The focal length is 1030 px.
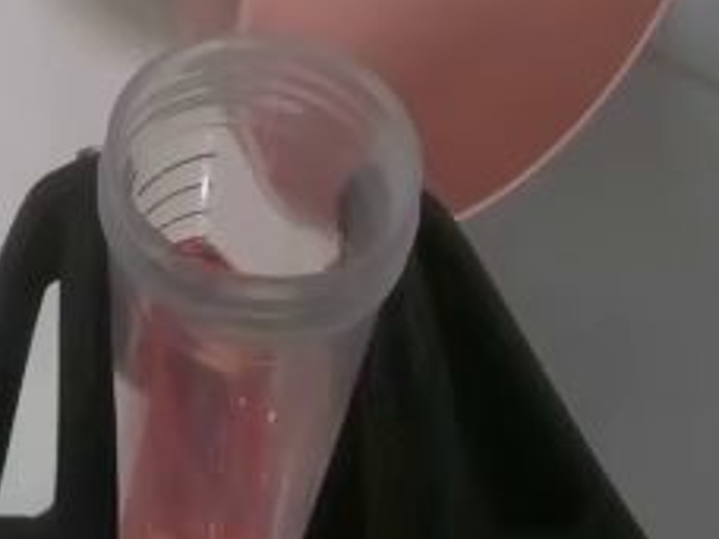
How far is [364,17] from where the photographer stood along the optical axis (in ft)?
1.03

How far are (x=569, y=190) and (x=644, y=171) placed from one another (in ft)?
0.15

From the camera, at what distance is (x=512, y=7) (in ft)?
1.04

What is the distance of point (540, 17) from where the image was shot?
1.035 feet

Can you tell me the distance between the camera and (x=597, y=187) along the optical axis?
53.0cm

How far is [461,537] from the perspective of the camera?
0.264 ft

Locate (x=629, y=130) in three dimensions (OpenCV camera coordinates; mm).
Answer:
(120, -64, 504)

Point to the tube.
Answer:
(228, 423)

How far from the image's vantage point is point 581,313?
553mm

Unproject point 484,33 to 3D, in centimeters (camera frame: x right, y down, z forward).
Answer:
(3.6, -7.1, 32.0)

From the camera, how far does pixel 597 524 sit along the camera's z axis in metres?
0.08

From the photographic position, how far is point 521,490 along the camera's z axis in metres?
0.09
